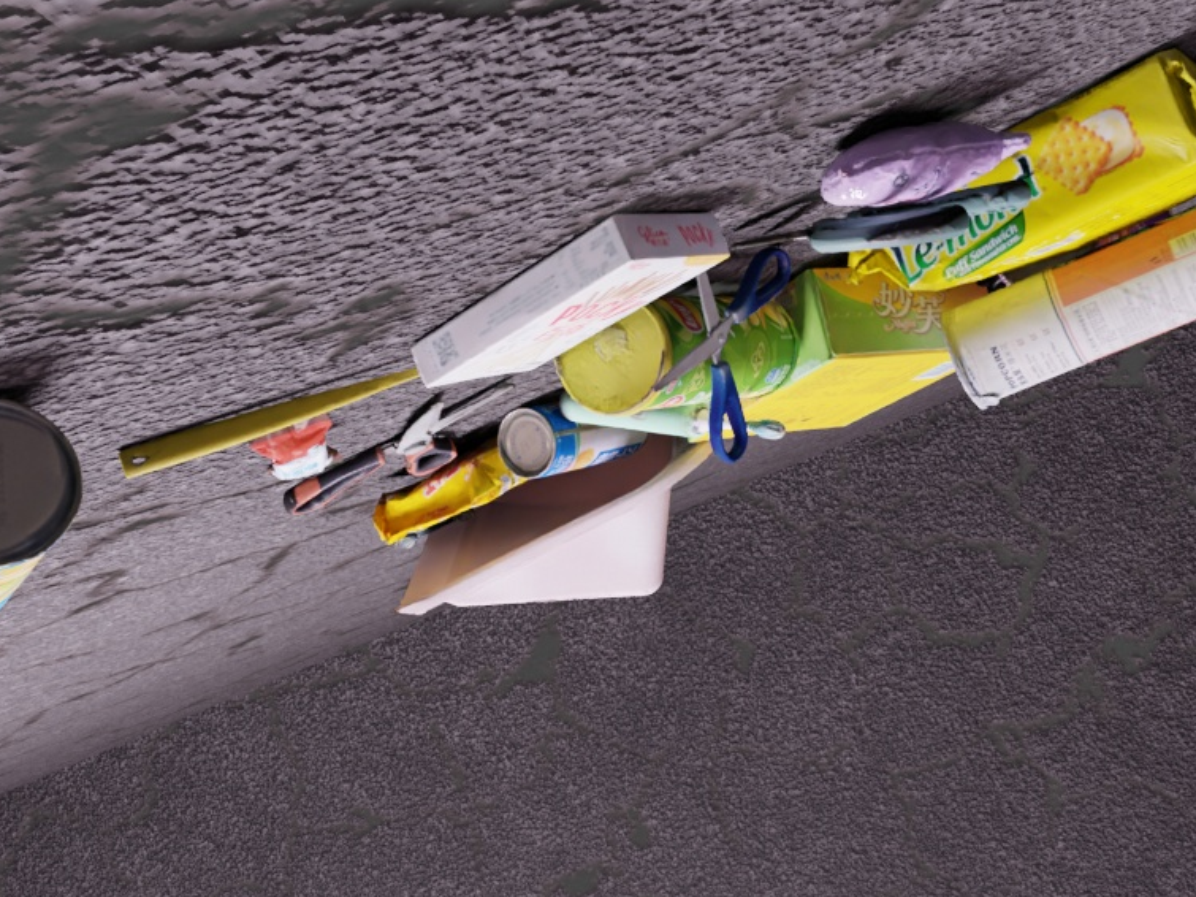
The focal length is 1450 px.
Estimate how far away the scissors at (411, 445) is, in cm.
100.9
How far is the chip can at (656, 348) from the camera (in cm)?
90.4
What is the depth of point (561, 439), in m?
1.094
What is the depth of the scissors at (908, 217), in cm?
77.3
